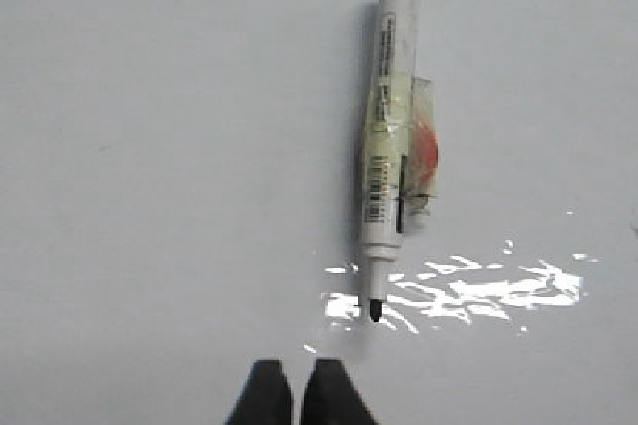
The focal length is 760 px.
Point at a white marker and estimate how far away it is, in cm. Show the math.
Pixel: (386, 140)
Endpoints: (364, 128), (411, 133)
Size in the image = √((411 − 364)² + (133 − 128)²) = 47 px
True size ≈ 1.7 cm
Distance from the camera = focal length × true size ÷ size in the image = 760 × 1.7 ÷ 47 = 27.5 cm
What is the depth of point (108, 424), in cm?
27.2
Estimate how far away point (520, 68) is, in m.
0.30
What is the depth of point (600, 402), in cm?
28.0
